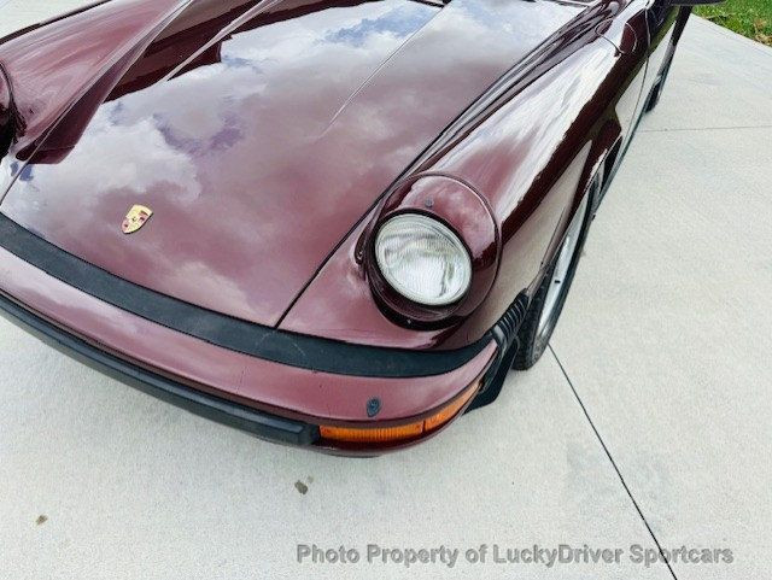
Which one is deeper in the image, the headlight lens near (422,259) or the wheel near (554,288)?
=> The wheel, I'd say.
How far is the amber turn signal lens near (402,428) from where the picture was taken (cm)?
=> The amber turn signal lens near (402,428) sits about 156.9 centimetres away.
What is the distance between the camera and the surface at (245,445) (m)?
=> 1.991 metres.
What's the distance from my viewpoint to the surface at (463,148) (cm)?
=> 166.1 centimetres.
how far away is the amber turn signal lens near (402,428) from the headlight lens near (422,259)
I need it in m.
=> Straight line: 0.281 metres.
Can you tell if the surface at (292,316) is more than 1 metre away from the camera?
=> yes
